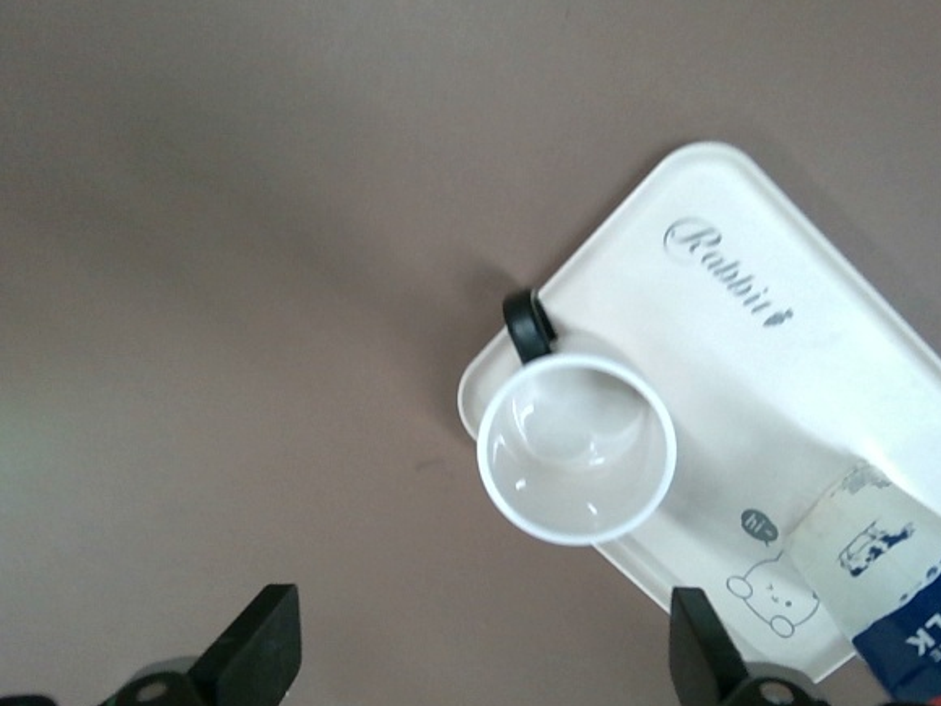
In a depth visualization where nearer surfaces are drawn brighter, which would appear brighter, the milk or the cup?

The milk

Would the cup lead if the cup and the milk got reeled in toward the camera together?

No

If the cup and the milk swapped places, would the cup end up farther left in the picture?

No

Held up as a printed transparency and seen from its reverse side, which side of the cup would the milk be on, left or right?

Left

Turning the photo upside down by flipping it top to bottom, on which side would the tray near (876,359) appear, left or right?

Right

